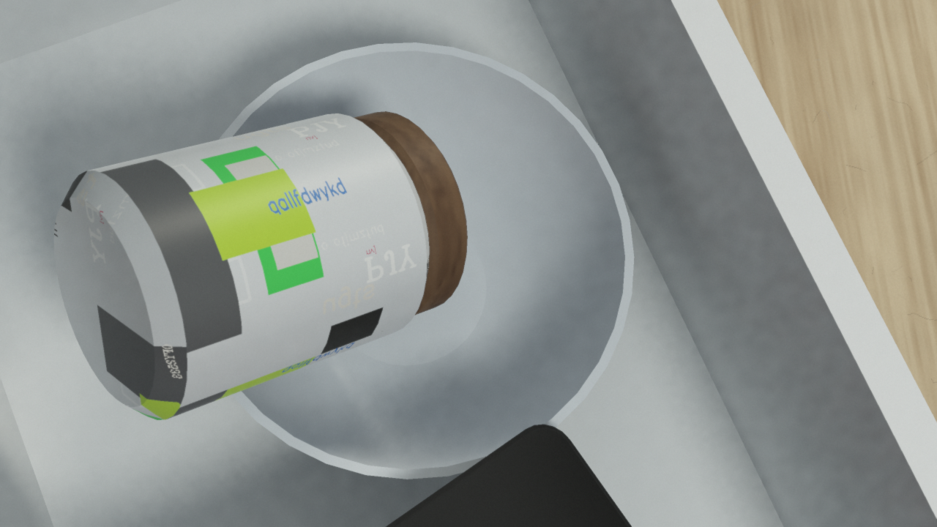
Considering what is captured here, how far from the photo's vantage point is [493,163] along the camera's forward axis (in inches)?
17.25

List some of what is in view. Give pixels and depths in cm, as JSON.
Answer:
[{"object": "jar", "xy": [255, 255], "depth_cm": 31.7}]

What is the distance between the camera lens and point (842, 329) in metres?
0.330

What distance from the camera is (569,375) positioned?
0.400 m

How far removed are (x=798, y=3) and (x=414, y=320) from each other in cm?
20.6

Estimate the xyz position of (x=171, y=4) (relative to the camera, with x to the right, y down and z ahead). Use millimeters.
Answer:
(-114, -100, 462)

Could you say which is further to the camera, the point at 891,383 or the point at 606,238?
the point at 606,238

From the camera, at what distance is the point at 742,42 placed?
1.581 feet

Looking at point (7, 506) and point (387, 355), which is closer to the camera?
point (7, 506)

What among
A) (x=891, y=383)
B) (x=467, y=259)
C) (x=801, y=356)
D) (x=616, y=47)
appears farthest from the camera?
(x=467, y=259)

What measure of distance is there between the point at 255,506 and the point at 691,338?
16.9 cm

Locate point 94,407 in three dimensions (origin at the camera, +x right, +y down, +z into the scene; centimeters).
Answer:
(-13.1, 5.1, 42.2)

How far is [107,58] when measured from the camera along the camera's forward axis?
455mm

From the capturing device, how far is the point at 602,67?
0.426 meters

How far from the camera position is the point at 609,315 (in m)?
0.397

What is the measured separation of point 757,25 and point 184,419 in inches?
10.67

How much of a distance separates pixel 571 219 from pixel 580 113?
0.194 ft

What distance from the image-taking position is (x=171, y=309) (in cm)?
30.4
